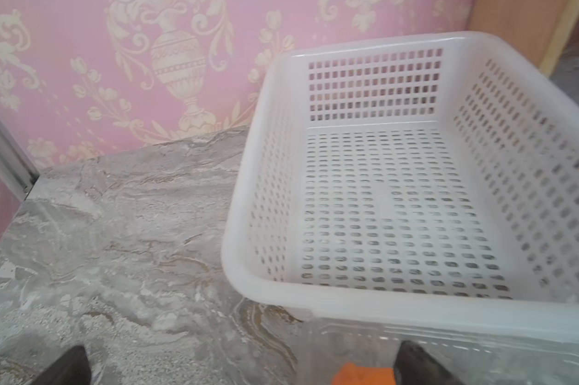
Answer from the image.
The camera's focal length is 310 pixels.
Operator: How much reach is still needed along the approach axis to get level with the white perforated basket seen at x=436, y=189?
Robot: Approximately 24.6 centimetres
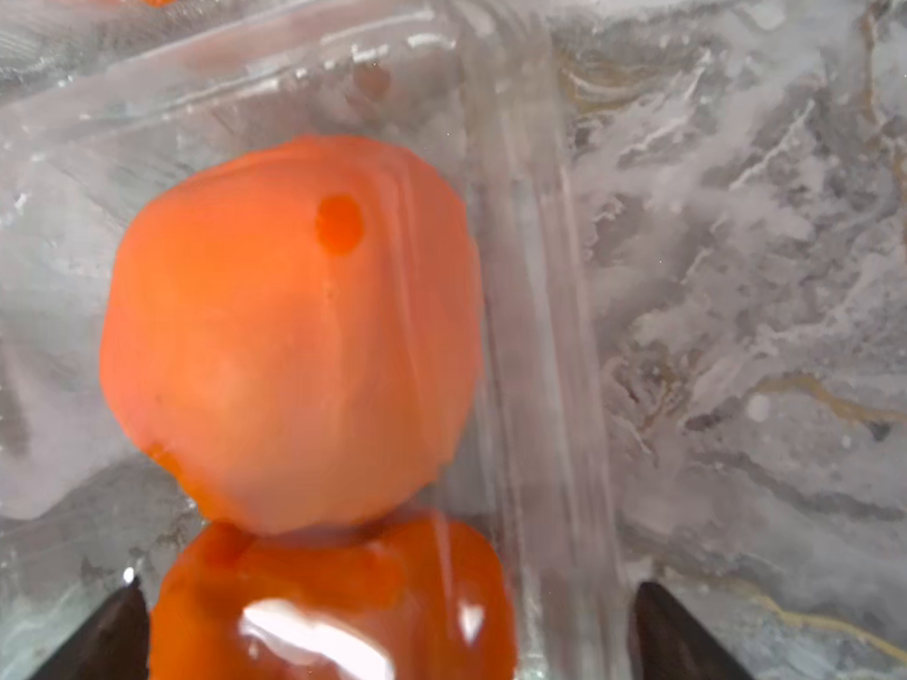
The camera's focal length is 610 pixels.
Operator: How much reach is still needed along the approach axis to get level with the container seen at x=406, y=61?
Robot: Approximately 10.9 centimetres
